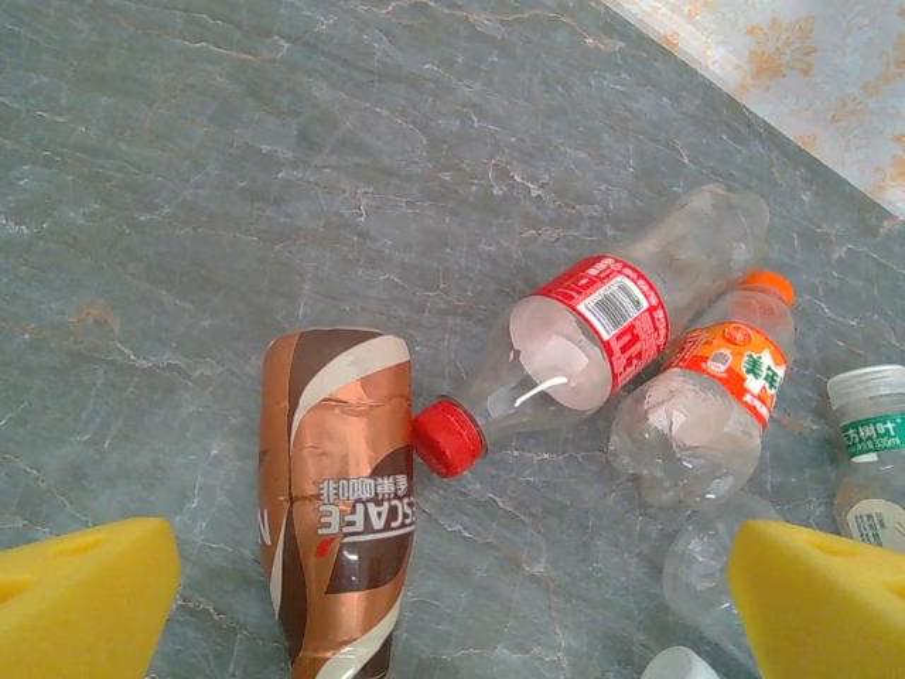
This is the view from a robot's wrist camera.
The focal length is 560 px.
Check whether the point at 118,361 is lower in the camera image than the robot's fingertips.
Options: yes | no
no
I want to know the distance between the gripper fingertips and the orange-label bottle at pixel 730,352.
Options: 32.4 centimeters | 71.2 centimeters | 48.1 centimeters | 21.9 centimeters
21.9 centimeters
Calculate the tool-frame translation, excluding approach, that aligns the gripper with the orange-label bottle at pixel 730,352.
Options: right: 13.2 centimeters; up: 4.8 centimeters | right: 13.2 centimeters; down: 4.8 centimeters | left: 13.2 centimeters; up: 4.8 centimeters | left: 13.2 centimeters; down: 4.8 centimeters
right: 13.2 centimeters; down: 4.8 centimeters
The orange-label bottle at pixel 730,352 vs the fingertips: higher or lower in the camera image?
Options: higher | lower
higher
